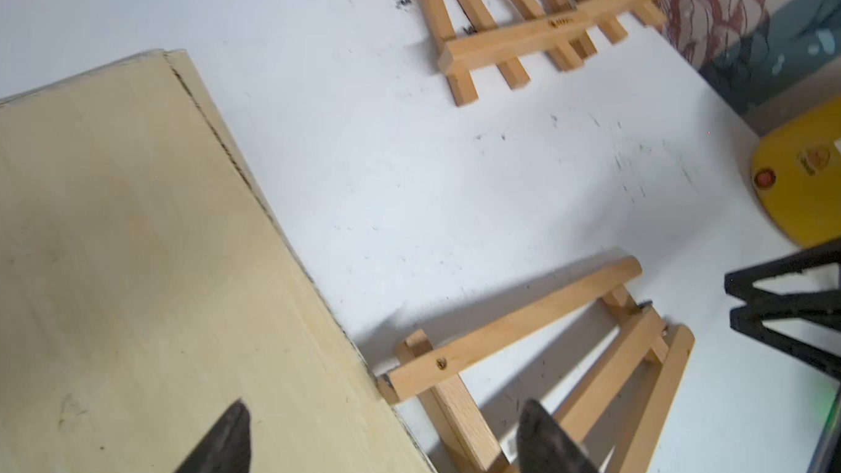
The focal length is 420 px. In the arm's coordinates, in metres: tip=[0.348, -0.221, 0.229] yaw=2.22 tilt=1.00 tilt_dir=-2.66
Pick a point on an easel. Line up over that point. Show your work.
Easel: pixel (428, 379)
Spot straight below the gripper: (303, 426)
Error right in the picture ≈ 0.077 m
Error up in the picture ≈ 0.025 m
Picture right, in the arm's axes = (cos(yaw), sin(yaw)) = (cos(2.22), sin(2.22)) = (-0.605, 0.797)
Picture up, in the arm's axes = (-sin(yaw), cos(yaw)) = (-0.797, -0.605)
Move = error right × picture right + error up × picture up = 0.077 × (-0.605, 0.797) + 0.025 × (-0.797, -0.605) = (-0.067, 0.046) m
New position = tip + move = (0.348, -0.221) + (-0.067, 0.046) = (0.281, -0.175) m
Distance to move = √((-0.067)² + 0.046²) = 0.081 m
Already lined up (within 0.02 m)? 0.081 ≥ 0.02, so no
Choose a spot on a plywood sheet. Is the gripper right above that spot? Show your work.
Plywood sheet: pixel (55, 287)
Spot straight below the gripper: (303, 426)
Error right in the picture ≈ -0.157 m
Error up in the picture ≈ 0.070 m
Picture right, in the arm's axes = (cos(yaw), sin(yaw)) = (cos(2.22), sin(2.22)) = (-0.605, 0.797)
Picture up, in the arm's axes = (-sin(yaw), cos(yaw)) = (-0.797, -0.605)
Move = error right × picture right + error up × picture up = -0.157 × (-0.605, 0.797) + 0.070 × (-0.797, -0.605) = (0.039, -0.167) m
New position = tip + move = (0.348, -0.221) + (0.039, -0.167) = (0.387, -0.388) m
Distance to move = √(0.039² + (-0.167)²) = 0.171 m
Lined up (within 0.02 m)? 0.171 ≥ 0.02, so no
